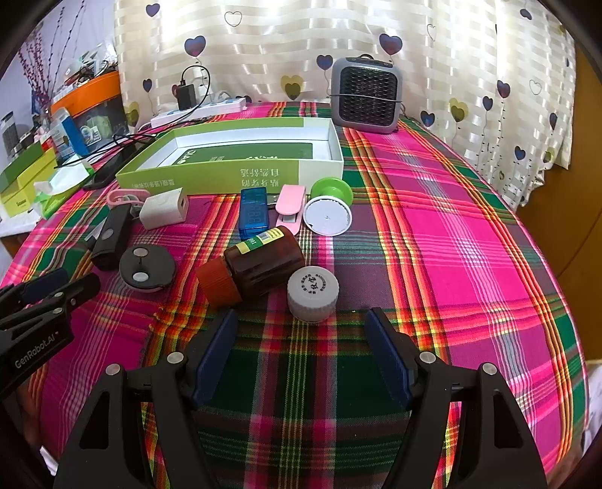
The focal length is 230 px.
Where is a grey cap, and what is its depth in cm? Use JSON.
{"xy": [312, 292], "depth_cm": 11.5}
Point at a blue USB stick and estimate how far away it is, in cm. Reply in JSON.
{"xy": [254, 212], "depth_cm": 16.5}
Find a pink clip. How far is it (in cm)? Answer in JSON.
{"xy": [290, 206], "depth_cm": 15.6}
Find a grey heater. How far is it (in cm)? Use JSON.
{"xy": [367, 95], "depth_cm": 29.4}
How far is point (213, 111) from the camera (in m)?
0.449
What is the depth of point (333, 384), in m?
0.097
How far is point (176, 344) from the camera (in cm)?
10.9
